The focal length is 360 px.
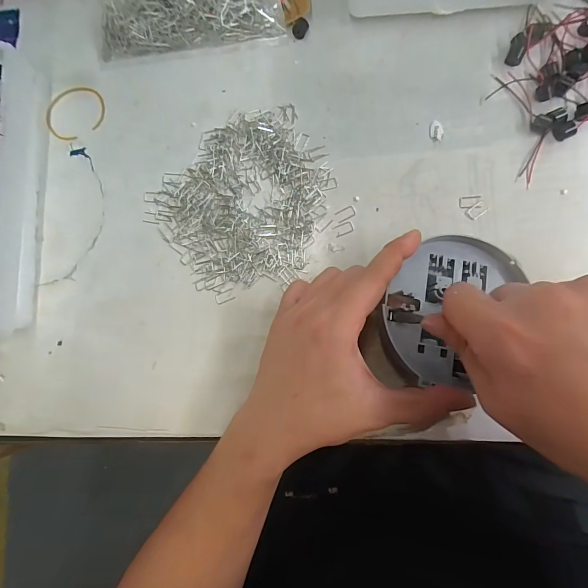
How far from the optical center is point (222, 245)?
0.292m

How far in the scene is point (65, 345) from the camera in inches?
11.78

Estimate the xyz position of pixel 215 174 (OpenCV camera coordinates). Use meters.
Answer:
(-0.065, -0.100, 0.298)

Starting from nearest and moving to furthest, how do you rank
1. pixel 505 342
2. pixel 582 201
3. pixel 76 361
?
pixel 505 342 < pixel 582 201 < pixel 76 361

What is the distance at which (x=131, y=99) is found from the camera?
1.053 feet

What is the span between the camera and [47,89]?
327 millimetres

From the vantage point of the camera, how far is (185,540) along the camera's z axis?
240 millimetres

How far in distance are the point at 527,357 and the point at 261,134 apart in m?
0.248

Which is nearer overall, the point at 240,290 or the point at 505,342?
the point at 505,342

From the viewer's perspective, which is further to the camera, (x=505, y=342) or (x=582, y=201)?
(x=582, y=201)

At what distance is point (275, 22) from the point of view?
0.306 meters

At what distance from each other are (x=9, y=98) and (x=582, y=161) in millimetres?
449

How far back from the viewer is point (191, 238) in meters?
0.298

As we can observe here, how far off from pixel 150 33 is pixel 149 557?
0.421 meters

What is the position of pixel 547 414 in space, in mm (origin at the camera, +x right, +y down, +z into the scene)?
(105, 50, 148)

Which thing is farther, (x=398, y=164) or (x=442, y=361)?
(x=398, y=164)

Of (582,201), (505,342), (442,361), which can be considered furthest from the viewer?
(582,201)

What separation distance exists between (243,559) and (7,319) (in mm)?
255

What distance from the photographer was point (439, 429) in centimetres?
25.2

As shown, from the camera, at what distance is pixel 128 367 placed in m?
0.289

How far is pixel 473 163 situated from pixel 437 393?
17.8 cm

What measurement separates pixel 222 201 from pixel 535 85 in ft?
0.841

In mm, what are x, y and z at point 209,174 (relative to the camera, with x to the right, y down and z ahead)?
(-71, -100, 299)
